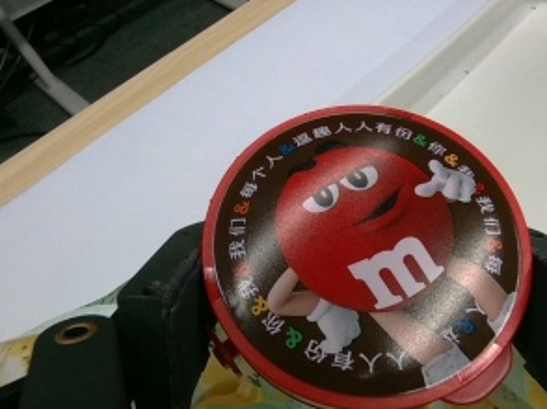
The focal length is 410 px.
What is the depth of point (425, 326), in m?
0.06
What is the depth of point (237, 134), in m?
0.34
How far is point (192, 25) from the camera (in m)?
1.66
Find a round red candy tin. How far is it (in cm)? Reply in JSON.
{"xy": [367, 246], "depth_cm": 6.8}
